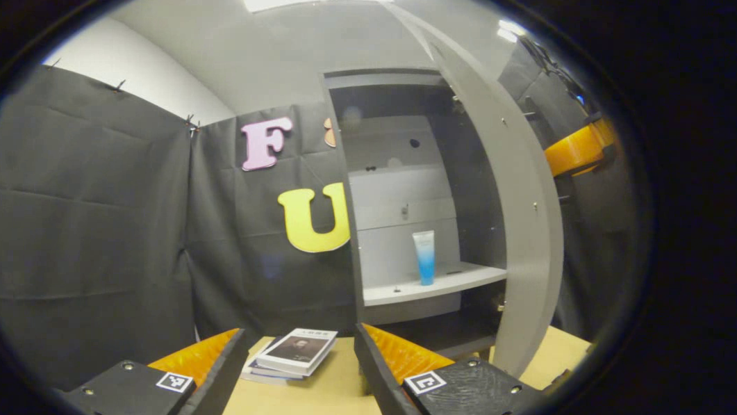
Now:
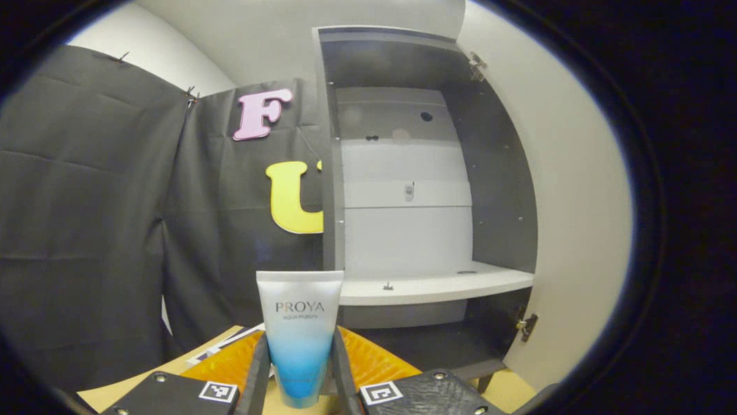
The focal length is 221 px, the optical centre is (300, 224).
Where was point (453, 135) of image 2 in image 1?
[438, 158]
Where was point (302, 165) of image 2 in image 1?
[310, 192]
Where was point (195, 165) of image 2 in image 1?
[209, 195]
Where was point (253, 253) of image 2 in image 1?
[276, 273]
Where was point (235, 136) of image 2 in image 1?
[244, 167]
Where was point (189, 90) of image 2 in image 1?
[189, 118]
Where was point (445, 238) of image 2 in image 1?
[437, 245]
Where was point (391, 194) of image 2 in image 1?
[390, 215]
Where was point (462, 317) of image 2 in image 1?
[459, 306]
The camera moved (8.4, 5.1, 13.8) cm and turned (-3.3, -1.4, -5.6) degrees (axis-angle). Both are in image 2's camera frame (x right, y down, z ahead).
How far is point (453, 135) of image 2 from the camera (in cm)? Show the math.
In image 1: (438, 158)
Lens distortion: too large to triangulate
Estimated depth ≈ 53.3 cm
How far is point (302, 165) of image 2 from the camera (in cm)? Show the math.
In image 1: (310, 192)
Lens distortion: too large to triangulate
Estimated depth ≈ 90.2 cm
